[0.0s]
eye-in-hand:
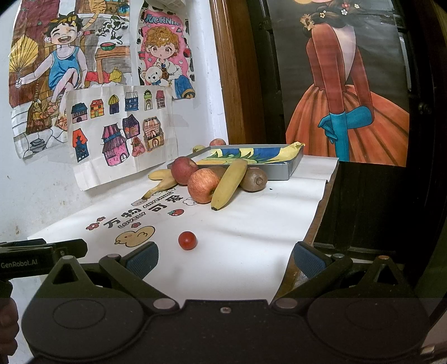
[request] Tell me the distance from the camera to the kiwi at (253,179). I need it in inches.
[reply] 16.1
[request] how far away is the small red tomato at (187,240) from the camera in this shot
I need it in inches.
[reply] 10.5
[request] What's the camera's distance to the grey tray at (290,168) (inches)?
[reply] 17.8
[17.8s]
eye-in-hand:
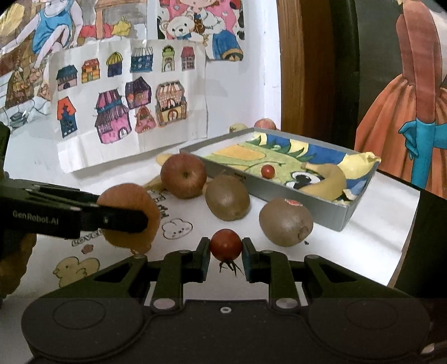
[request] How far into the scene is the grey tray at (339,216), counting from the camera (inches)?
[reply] 8.6
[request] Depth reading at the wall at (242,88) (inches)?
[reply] 21.8
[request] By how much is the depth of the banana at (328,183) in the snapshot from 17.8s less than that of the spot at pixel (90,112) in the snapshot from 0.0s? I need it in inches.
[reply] 5.7
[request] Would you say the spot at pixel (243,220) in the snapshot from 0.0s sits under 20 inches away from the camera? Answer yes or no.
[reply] Yes
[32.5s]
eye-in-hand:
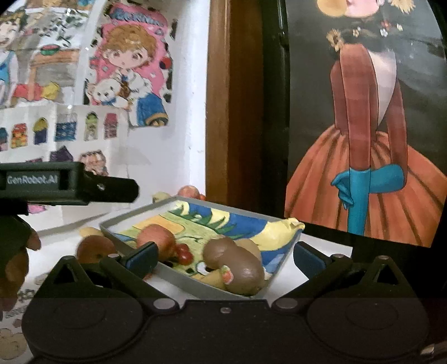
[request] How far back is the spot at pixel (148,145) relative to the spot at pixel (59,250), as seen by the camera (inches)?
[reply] 8.3
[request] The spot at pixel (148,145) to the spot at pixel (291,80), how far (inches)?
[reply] 20.1
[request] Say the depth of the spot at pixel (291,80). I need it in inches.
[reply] 24.1
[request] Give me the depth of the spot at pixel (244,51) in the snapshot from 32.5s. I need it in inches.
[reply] 21.6
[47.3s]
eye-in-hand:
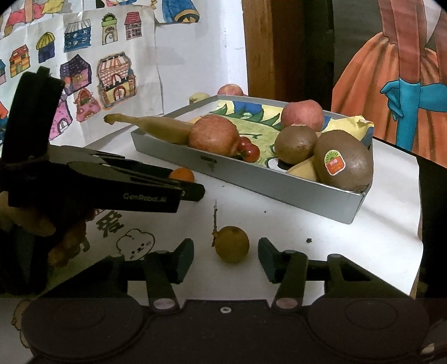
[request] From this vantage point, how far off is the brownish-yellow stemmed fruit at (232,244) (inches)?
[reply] 6.1
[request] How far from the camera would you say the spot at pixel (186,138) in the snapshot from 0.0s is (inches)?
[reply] 29.1
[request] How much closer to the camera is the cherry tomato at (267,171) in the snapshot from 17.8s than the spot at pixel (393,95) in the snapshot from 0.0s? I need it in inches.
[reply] 9.5
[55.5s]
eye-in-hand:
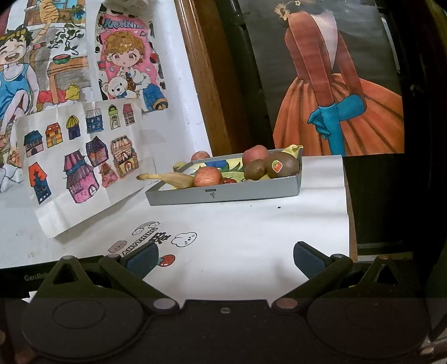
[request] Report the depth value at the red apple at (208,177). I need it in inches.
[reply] 16.3
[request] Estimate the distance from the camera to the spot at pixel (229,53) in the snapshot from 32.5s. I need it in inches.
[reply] 19.7
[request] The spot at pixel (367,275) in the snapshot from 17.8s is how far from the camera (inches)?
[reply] 6.6
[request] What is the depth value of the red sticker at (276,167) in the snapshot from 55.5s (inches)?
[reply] 13.8
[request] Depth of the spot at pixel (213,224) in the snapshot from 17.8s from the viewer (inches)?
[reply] 10.5
